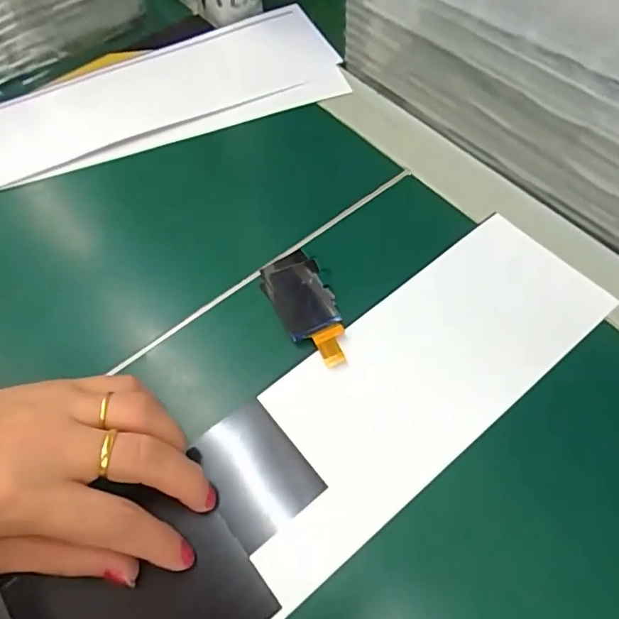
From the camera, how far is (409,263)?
0.289 metres

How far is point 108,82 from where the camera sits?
0.382 meters

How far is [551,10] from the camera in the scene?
28.0 centimetres

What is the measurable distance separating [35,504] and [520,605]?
194 millimetres

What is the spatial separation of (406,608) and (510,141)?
0.261 meters

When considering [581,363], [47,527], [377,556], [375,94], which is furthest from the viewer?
[375,94]

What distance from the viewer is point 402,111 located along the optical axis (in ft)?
1.165

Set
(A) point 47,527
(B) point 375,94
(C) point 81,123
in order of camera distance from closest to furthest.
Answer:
1. (A) point 47,527
2. (B) point 375,94
3. (C) point 81,123

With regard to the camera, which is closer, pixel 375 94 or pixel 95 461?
pixel 95 461

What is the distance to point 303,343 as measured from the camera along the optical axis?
0.261 meters

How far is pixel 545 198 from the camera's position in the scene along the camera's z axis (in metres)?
0.301

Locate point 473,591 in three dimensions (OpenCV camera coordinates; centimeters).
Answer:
(6.9, 11.8, 20.9)

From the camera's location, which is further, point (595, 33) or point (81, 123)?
point (81, 123)

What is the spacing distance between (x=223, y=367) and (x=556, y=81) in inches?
8.95

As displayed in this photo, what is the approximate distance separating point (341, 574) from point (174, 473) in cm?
8.2

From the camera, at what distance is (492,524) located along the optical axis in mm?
218

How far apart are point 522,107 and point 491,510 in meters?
0.220

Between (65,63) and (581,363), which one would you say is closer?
(581,363)

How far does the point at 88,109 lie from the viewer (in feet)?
1.296

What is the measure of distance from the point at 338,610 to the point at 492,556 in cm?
6.9

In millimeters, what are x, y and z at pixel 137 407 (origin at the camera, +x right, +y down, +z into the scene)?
(-72, 41, 210)

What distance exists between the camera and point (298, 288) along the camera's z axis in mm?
273

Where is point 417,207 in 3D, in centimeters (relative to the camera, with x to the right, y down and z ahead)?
(6.7, -6.3, 31.1)
